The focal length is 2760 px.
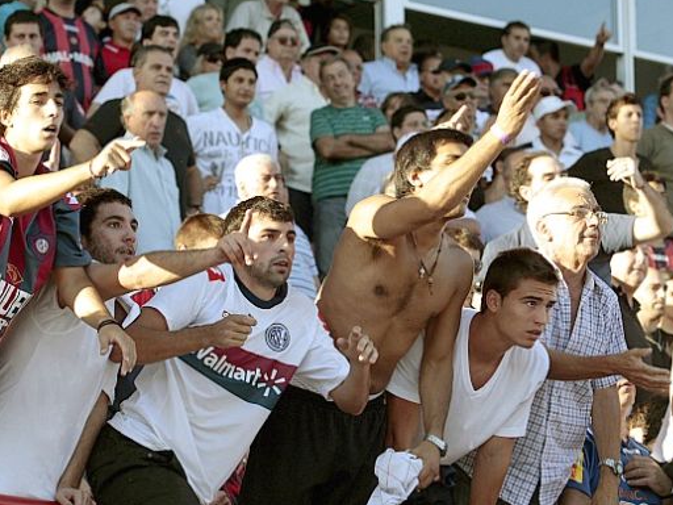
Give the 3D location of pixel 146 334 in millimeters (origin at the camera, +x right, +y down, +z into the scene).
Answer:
(-628, 272, 9148)

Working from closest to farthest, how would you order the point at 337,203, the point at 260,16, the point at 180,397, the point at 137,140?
the point at 137,140 < the point at 180,397 < the point at 337,203 < the point at 260,16

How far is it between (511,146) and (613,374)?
9142 mm

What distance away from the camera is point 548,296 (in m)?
10.4

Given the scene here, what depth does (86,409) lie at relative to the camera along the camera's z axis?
9416 mm

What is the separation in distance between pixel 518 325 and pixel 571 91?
50.0 ft

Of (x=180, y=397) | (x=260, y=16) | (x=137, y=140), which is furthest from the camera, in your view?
(x=260, y=16)

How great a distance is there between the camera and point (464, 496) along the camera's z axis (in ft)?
36.0

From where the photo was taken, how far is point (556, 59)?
2593 centimetres

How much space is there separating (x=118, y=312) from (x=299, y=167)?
8.76 metres

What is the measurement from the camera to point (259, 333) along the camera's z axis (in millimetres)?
9754

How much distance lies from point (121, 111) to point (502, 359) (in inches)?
186

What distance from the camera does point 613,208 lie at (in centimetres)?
1678

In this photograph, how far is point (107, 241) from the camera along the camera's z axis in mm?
10494

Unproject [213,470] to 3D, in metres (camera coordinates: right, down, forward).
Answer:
(-0.43, 0.76, 9.65)

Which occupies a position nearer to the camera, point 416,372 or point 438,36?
point 416,372

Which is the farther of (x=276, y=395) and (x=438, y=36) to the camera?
(x=438, y=36)

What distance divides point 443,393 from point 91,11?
973 cm

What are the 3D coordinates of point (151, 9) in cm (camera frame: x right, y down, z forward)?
(-136, -178, 2033)

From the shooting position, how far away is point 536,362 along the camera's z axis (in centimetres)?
1069

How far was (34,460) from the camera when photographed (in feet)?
30.0

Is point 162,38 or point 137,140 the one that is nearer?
point 137,140

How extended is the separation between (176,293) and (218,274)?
0.28 m
